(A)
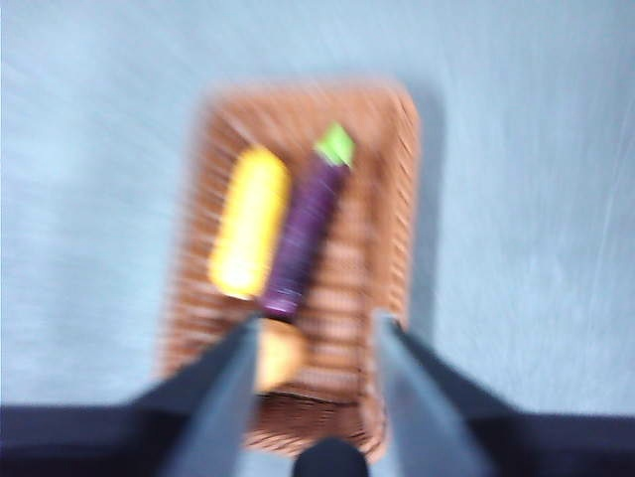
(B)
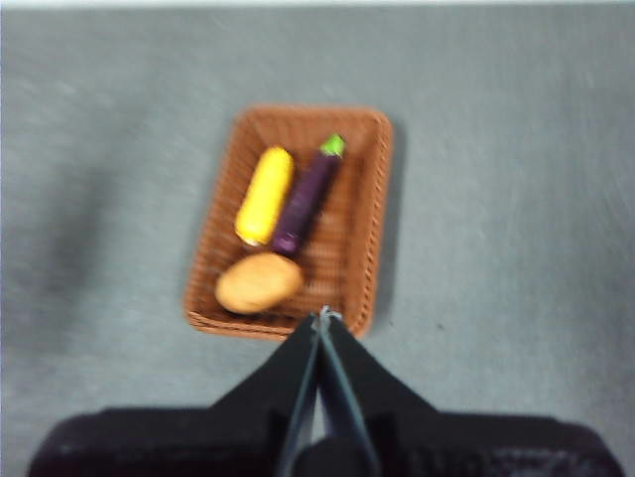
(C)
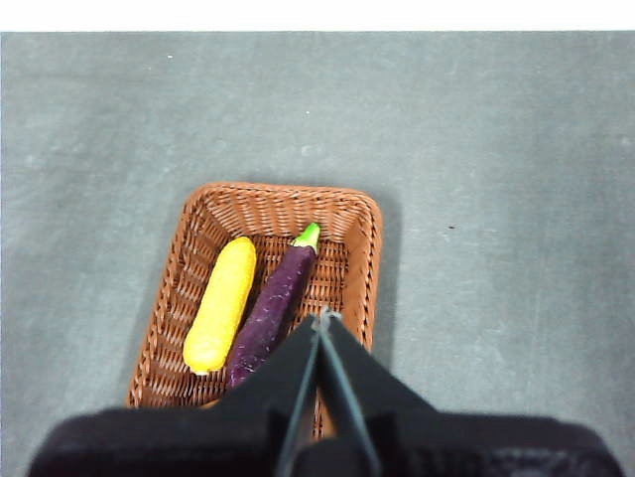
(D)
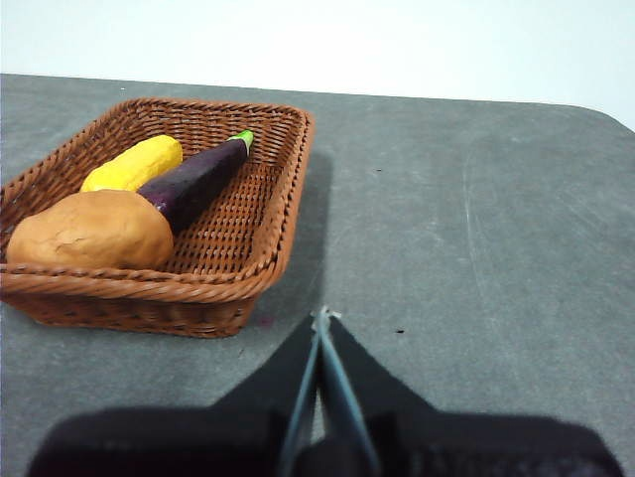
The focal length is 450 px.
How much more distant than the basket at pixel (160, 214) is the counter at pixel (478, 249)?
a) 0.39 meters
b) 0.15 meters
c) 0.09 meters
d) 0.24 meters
c) 0.09 meters
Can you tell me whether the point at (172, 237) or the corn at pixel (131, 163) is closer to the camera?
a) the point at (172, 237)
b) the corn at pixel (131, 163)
a) the point at (172, 237)
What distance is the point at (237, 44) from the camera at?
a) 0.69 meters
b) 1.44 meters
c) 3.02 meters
a) 0.69 meters
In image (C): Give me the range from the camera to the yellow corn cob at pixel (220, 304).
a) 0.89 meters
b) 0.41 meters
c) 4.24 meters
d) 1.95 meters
b) 0.41 meters
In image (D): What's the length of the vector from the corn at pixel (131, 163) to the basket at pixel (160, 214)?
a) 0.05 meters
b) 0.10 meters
b) 0.10 meters
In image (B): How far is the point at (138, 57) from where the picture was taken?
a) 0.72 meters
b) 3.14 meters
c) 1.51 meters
a) 0.72 meters
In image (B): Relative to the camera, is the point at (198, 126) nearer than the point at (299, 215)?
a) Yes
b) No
b) No
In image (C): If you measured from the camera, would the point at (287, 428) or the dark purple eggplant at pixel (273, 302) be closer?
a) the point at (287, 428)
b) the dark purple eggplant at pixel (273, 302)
a) the point at (287, 428)
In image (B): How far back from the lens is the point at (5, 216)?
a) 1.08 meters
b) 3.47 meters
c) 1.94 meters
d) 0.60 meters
d) 0.60 meters
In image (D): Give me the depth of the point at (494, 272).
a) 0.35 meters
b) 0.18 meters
a) 0.35 meters
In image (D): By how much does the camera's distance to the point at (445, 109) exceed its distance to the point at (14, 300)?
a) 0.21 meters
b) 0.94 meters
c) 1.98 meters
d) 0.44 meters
d) 0.44 meters
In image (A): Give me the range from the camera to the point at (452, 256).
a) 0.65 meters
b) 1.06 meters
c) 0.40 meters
c) 0.40 meters
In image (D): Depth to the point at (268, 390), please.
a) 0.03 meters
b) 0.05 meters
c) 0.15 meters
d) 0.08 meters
d) 0.08 meters
